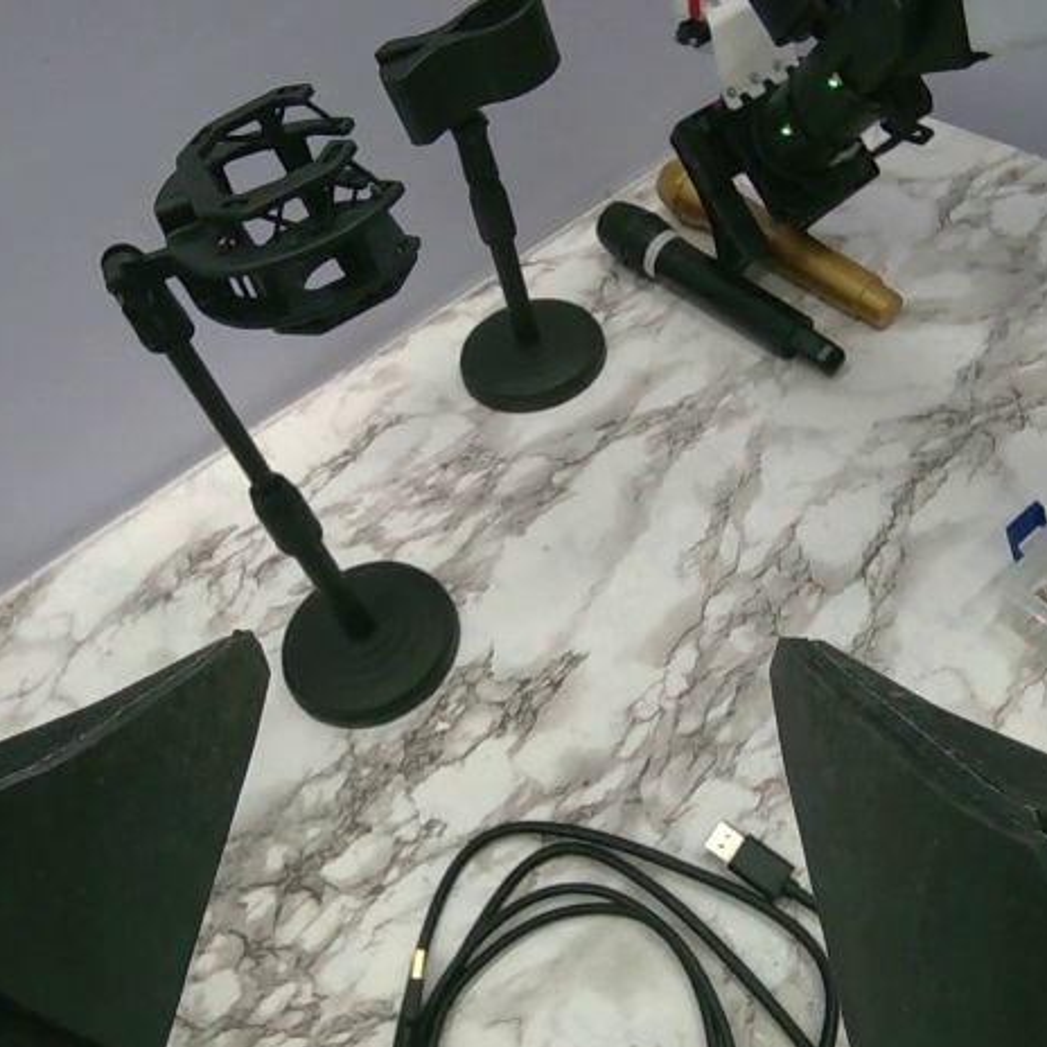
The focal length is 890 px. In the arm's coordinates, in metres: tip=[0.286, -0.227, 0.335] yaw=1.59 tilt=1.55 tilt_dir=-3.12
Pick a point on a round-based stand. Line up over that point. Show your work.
Round-based stand: at (346, 682)
Spot straight below the gripper: (670, 1028)
Gap right in the picture ≈ -0.172 m
Gap up in the picture ≈ 0.183 m
Picture right, in the arm's axes = (cos(yaw), sin(yaw)) = (cos(1.59), sin(1.59)) = (-0.019, 1.000)
Picture up, in the arm's axes = (-sin(yaw), cos(yaw)) = (-1.000, -0.019)
Move = gap right * picture right + gap up * picture up = -0.172 * (-0.019, 1.000) + 0.183 * (-1.000, -0.019) = (-0.180, -0.175) m
New position = tip + move = (0.286, -0.227) + (-0.180, -0.175) = (0.106, -0.402) m
Distance to move = sqrt((-0.180)^2 + (-0.175)^2) = 0.251 m
Lined up before moving (within 0.02 m)? 0.251 >= 0.02, so no
